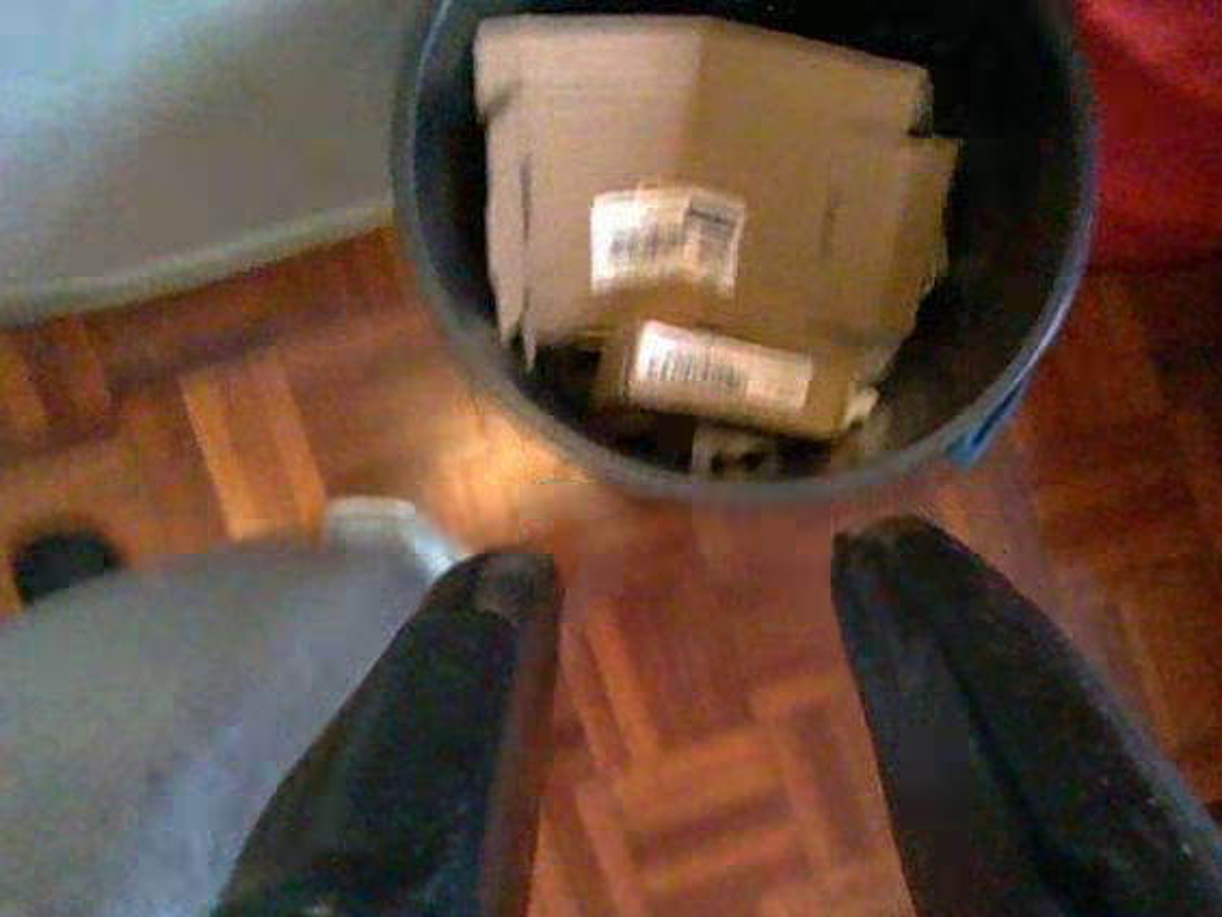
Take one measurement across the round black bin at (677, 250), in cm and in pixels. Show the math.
Actual size ≈ 28.0 cm
Opposite edges: (409, 250), (1086, 250)
Size in pixels = 1086 − 409 = 677 px
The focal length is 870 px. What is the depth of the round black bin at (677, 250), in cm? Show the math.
Distance from the camera = focal length × actual size ÷ size in pixels = 870 × 28.0 ÷ 677 = 36.0 cm
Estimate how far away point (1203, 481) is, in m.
0.662
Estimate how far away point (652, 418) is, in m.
0.494
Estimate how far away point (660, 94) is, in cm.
43.5
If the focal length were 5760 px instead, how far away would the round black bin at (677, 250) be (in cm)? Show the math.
Distance from the camera = focal length × actual size ÷ size in pixels = 5760 × 28.0 ÷ 677 = 238.2 cm
